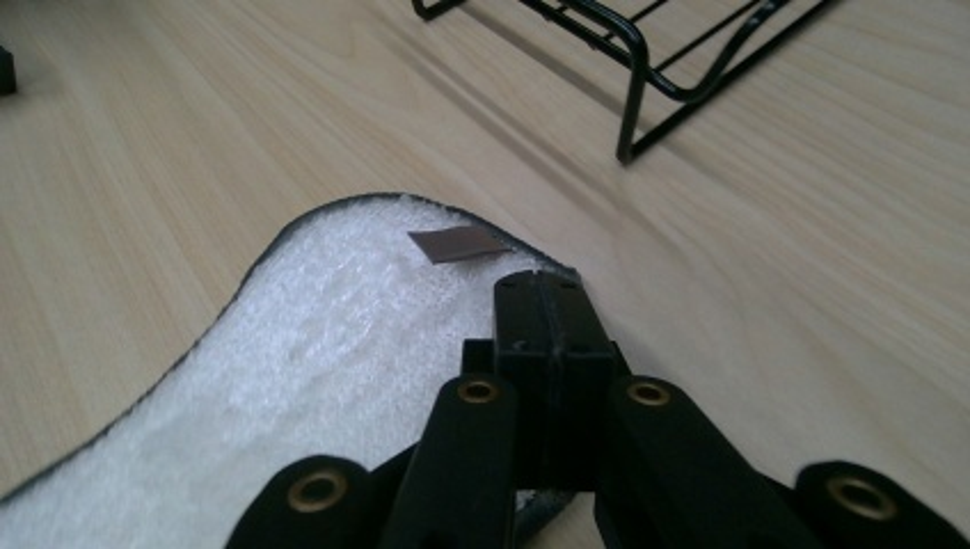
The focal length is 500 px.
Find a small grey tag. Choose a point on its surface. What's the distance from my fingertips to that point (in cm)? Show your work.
Where the fingertips would meet: pixel (523, 303), depth ~ 11.2 cm
Small grey tag: pixel (458, 243), depth ~ 13.5 cm
Ahead = object depth - fingertip depth = 13.5 - 11.2 = 2.3 cm
Right of the fingertips ~ -1.6 cm
Down from the fingertips ~ -1.5 cm
Distance = sqrt(ahead**2 + right**2 + down**2) = sqrt(2.3**2 + (-1.6)**2 + (-1.5)**2) = 3.2 cm
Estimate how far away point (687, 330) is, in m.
0.127
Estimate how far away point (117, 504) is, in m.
0.119
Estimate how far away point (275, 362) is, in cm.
13.1
